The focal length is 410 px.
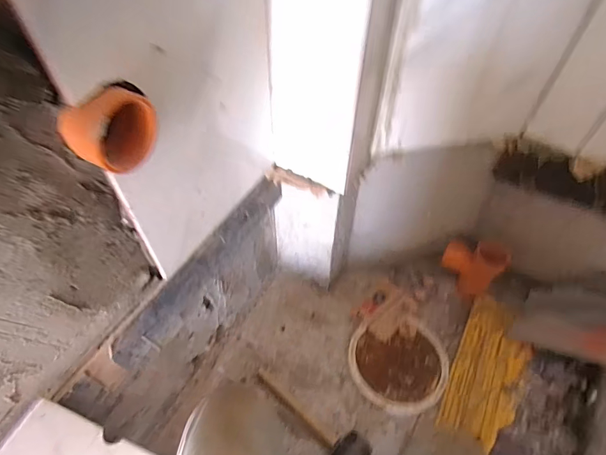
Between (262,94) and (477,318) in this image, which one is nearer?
(262,94)

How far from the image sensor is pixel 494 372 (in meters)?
0.84

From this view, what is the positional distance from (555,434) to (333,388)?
0.41 meters

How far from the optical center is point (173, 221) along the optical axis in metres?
0.48

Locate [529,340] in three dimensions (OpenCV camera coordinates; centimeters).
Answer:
(46.1, 23.3, 84.8)

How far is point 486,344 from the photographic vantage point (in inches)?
34.46

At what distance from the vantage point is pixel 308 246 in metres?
0.83

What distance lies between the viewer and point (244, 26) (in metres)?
0.43

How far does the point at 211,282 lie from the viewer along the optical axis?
0.69m

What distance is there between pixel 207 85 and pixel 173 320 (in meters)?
0.35

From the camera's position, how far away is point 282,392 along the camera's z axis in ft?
2.62

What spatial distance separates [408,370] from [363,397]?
0.358 ft

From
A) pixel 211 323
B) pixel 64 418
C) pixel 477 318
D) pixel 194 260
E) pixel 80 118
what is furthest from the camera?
pixel 477 318

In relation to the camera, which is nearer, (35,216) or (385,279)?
(35,216)

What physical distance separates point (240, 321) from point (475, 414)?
0.50 metres

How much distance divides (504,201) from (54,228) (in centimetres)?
78.8

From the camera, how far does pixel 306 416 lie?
2.549 feet

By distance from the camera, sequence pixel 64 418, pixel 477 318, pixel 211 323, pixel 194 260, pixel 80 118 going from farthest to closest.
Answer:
pixel 477 318 > pixel 211 323 > pixel 194 260 > pixel 64 418 > pixel 80 118

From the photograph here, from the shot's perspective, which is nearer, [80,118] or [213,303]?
[80,118]

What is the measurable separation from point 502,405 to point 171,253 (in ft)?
2.31

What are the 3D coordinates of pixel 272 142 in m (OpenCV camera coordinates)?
(-0.047, -0.126, 0.620)

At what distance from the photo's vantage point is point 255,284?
87.9 centimetres

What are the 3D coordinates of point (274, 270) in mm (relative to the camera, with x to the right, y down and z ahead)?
(-68, 102, 952)
